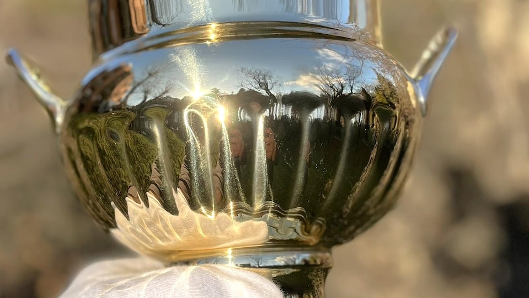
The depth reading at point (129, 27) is 0.35m.
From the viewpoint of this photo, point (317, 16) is 0.34m away.
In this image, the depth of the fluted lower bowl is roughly 0.32m.
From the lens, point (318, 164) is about 0.32m away.
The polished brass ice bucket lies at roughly 0.32m from the camera.
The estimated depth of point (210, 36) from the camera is 0.33m.
